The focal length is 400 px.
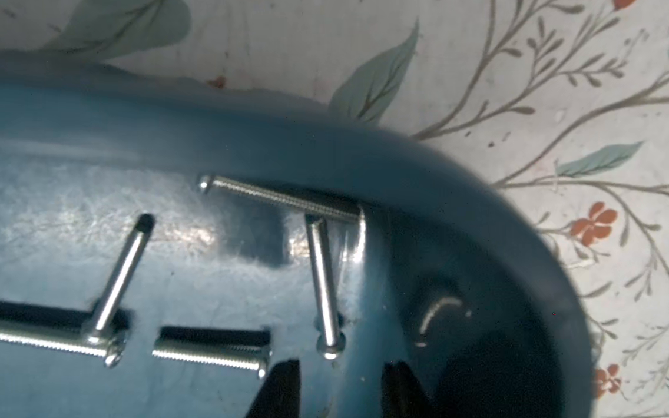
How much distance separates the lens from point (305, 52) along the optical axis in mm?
96

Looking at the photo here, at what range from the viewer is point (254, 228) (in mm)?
112

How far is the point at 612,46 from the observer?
0.107 meters

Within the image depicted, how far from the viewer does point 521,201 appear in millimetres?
125

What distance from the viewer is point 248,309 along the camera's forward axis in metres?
0.125

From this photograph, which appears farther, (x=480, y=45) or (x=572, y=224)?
(x=572, y=224)

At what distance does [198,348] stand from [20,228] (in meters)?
0.056

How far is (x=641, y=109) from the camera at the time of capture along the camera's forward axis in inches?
4.61

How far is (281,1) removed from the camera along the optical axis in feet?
0.297

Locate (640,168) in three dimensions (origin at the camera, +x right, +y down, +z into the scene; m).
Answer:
(0.101, -0.013, 0.127)

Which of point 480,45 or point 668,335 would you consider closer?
point 480,45

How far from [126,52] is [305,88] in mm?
42

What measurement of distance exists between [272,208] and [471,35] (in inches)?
2.71

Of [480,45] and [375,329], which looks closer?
[480,45]

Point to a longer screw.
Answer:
(280, 198)

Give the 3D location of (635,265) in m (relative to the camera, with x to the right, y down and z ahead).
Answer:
(0.110, 0.018, 0.145)

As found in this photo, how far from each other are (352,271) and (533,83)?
7.4 centimetres

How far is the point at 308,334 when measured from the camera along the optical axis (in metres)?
0.132
